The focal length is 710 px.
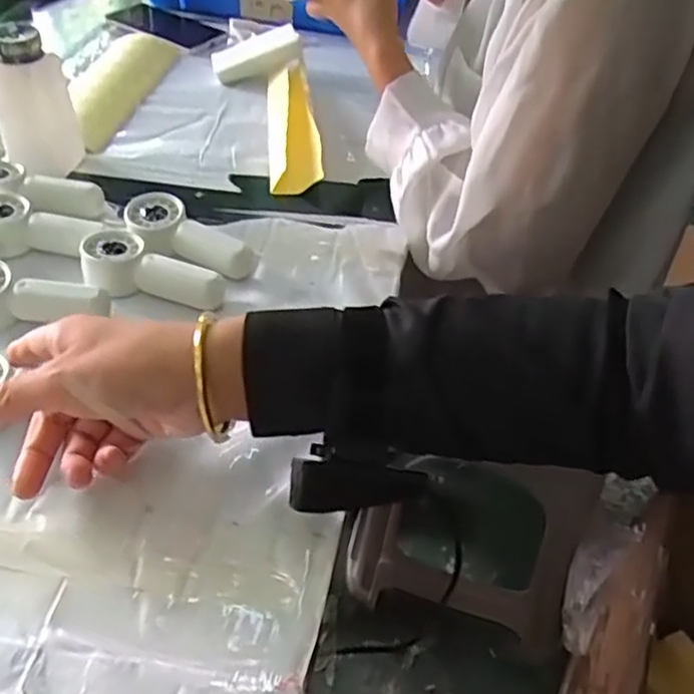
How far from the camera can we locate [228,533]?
15.64 inches

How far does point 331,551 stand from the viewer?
39.0cm

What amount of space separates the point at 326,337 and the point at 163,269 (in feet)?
0.749

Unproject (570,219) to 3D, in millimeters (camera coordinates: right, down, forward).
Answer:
(174, -100, 552)

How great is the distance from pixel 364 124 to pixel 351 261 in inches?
9.38

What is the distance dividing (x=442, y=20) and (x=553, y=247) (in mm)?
388

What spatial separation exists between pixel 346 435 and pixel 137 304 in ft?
0.790

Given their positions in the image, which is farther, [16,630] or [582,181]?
[582,181]

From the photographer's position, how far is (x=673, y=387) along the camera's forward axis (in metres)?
0.309

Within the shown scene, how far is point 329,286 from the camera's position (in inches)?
22.10

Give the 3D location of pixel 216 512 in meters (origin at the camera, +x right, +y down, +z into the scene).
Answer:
(-0.075, 0.095, 0.405)

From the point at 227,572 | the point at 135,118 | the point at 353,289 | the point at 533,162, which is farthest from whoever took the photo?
the point at 135,118

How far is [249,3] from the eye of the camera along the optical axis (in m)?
0.951

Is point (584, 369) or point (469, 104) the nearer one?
point (584, 369)

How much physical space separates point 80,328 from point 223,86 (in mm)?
533

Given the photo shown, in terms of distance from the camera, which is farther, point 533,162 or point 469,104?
point 469,104

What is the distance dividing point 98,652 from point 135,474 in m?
0.103

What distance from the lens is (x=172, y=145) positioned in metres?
0.713

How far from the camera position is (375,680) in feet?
3.474

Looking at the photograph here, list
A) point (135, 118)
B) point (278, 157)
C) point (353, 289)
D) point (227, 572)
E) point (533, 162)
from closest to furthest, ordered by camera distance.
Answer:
point (227, 572) < point (533, 162) < point (353, 289) < point (278, 157) < point (135, 118)

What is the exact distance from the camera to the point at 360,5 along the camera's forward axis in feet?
1.940

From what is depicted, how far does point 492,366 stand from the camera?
1.100 feet

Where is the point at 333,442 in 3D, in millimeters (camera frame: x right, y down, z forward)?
(-7, 50, 369)
